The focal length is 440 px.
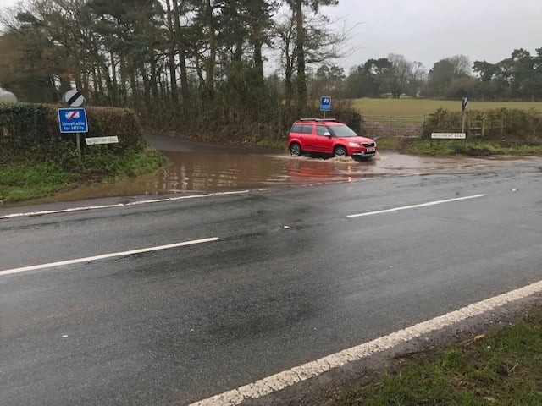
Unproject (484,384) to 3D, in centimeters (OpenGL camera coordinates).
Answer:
(152, -129, -311)

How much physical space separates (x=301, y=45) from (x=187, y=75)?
45.7 ft

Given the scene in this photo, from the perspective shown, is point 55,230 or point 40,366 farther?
point 55,230

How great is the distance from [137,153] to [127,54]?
2184cm

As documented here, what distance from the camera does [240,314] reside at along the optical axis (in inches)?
176

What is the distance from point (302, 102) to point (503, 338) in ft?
87.7

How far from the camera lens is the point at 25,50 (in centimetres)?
4172

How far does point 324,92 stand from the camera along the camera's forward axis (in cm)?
2936

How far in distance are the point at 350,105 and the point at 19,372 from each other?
27.7m

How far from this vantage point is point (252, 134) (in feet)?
101

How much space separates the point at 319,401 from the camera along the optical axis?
3.06 metres

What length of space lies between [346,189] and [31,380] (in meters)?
10.4

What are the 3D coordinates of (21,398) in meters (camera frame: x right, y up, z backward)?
(-1.77, -1.39, -3.10)

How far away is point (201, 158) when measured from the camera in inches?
876

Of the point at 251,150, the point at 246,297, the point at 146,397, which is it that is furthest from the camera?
the point at 251,150

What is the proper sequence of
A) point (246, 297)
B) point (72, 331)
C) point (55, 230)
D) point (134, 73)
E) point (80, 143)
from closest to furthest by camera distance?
point (72, 331), point (246, 297), point (55, 230), point (80, 143), point (134, 73)

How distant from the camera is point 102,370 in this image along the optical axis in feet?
11.4

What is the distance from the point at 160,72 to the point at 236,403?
41069 mm

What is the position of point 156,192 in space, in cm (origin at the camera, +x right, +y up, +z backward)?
(-331, 30, -1256)

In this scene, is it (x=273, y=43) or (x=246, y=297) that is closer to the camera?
(x=246, y=297)

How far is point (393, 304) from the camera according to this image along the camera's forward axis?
15.4 feet

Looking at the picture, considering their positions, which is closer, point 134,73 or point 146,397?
point 146,397

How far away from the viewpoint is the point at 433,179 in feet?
48.2
